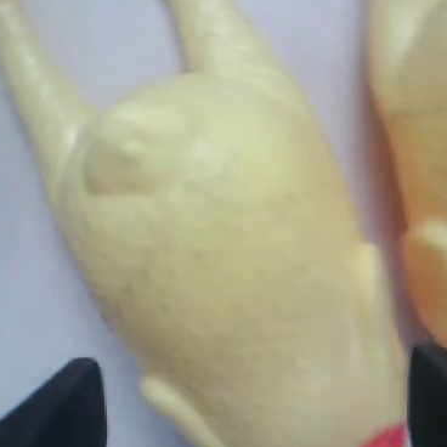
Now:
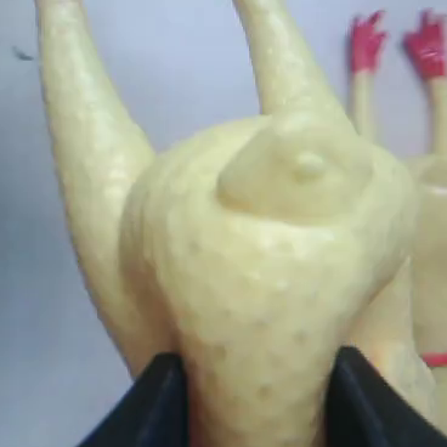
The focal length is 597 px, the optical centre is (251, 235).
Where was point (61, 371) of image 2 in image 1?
out of view
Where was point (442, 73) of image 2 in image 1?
out of view
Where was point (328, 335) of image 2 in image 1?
moved
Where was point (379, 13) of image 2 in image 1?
out of view
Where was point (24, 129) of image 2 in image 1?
out of view
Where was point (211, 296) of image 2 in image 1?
moved
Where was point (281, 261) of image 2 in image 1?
moved
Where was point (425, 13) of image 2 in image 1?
out of view
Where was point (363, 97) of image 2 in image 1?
out of view
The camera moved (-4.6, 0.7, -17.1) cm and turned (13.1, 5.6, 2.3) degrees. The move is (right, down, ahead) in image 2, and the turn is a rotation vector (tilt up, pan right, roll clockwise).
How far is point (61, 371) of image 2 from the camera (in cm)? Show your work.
In image 1: out of view, so can't triangulate
Depth by eye ≈ 36.2 cm
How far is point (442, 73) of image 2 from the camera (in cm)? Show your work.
In image 1: out of view, so can't triangulate
Depth by eye ≈ 39.3 cm
